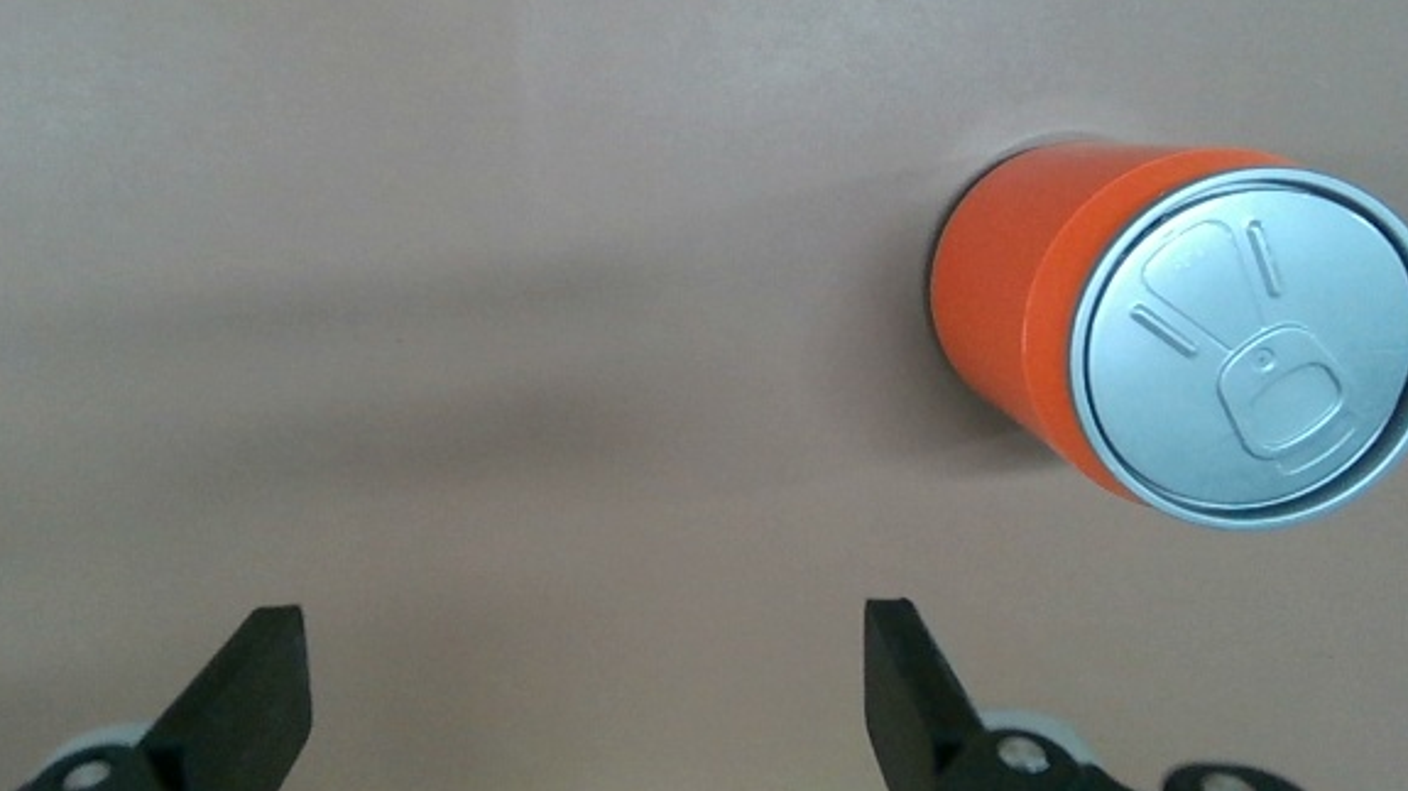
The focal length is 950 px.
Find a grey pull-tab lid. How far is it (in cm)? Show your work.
Position in the image: (1250, 334)
Opposite edges: (1248, 172), (1248, 525)
Span in pixels = 525 - 172 = 353 px
Physical span ≈ 16.2 cm
Depth = focal length × physical span / span in pixels = 950 × 16.2 / 353 = 43.6 cm
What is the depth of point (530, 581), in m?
0.663
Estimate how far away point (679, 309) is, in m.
0.627
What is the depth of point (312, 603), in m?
0.670
